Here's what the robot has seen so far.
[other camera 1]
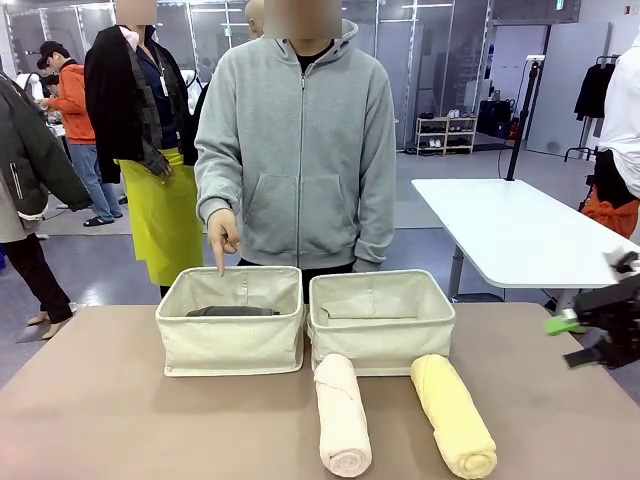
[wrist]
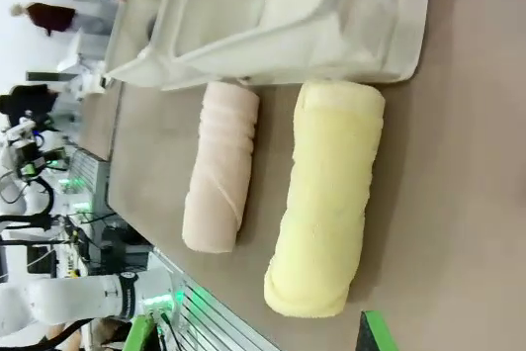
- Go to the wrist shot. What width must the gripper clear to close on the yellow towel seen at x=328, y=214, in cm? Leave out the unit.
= 7.0
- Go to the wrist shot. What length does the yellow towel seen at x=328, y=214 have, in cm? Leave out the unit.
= 20.6
